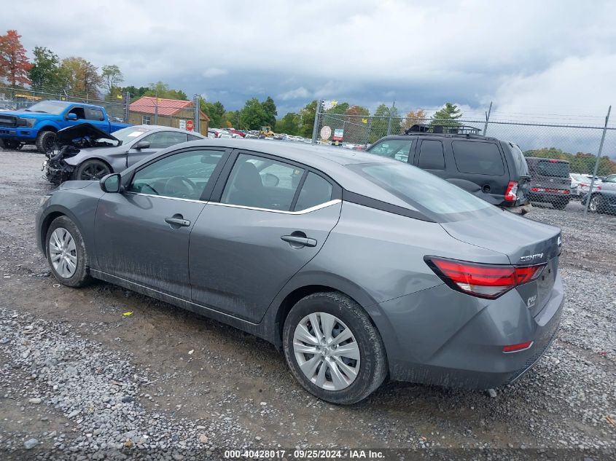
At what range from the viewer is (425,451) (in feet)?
8.14

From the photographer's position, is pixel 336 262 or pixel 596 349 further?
pixel 596 349

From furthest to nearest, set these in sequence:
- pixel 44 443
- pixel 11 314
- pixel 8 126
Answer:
pixel 8 126, pixel 11 314, pixel 44 443

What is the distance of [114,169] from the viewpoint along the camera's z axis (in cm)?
884

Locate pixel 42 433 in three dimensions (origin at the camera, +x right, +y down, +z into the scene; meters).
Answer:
(-1.39, 1.07, 2.39)

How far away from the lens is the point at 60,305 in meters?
3.93

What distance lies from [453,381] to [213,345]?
5.97ft

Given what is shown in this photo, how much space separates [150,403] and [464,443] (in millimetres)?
1837

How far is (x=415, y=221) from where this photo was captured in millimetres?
2604

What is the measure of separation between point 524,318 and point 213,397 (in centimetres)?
188

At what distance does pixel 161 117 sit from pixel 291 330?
28586 millimetres

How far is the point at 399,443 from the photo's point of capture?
253 centimetres

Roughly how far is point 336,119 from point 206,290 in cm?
1457

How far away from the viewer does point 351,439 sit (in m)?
2.53

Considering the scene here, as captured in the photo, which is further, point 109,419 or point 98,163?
point 98,163

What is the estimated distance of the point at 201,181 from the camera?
3.47 meters

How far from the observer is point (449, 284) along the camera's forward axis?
236 cm

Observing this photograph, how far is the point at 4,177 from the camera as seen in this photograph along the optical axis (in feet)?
35.2

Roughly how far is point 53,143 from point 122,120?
596 inches

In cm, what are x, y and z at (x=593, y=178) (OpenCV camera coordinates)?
(827, -152, 1320)

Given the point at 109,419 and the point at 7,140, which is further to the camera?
the point at 7,140

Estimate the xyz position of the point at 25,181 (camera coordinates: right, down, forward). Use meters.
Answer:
(-6.42, -1.11, 10.32)

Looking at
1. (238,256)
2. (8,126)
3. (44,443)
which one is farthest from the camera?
(8,126)
